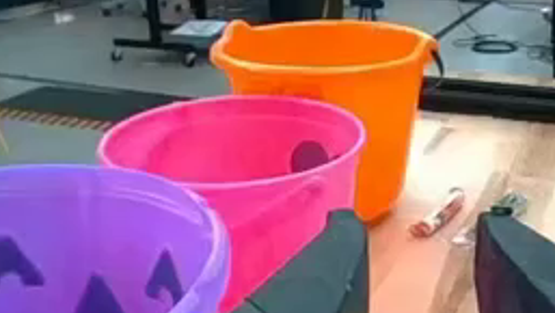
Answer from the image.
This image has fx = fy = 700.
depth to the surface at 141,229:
0.298 metres
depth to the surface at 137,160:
0.428 metres
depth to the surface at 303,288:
0.079 metres
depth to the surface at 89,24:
5.385 metres
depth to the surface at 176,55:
4.513 metres
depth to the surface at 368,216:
0.520 metres
